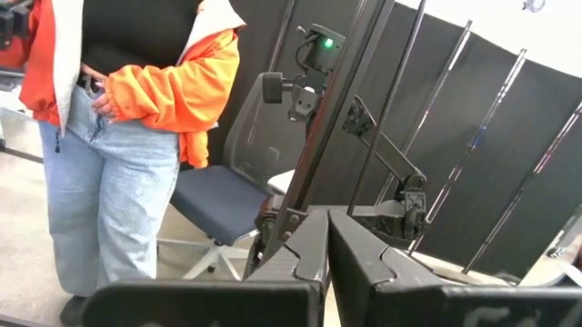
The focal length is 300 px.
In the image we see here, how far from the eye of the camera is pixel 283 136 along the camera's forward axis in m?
1.534

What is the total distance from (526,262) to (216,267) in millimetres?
2368

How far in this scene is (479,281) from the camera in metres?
2.365

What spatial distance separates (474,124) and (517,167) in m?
0.481

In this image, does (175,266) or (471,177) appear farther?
(471,177)

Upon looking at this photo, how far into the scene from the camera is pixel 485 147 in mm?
2074

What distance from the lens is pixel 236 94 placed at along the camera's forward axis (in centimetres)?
172.2

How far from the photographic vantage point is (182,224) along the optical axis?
1812 mm

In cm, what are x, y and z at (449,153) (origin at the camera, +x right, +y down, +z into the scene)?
(110.9, -9.2, 208.0)

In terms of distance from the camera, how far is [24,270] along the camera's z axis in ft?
4.122

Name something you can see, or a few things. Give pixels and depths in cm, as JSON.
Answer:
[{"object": "orange jacket", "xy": [174, 83], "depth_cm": 79.6}]

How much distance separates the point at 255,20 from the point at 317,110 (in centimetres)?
135.4

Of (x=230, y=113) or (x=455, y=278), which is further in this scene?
(x=455, y=278)

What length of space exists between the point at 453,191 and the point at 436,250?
534 millimetres

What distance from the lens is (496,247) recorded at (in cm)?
229.5

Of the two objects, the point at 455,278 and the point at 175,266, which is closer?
the point at 175,266

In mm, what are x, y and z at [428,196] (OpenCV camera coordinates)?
(1018, 224, 2207)

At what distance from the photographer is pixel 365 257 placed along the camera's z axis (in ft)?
0.219
